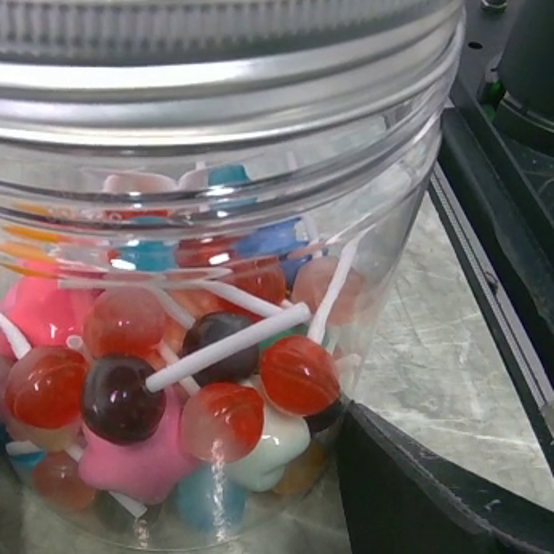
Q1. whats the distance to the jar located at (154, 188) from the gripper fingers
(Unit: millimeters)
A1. 90

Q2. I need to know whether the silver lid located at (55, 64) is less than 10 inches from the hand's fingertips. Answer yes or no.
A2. Yes.

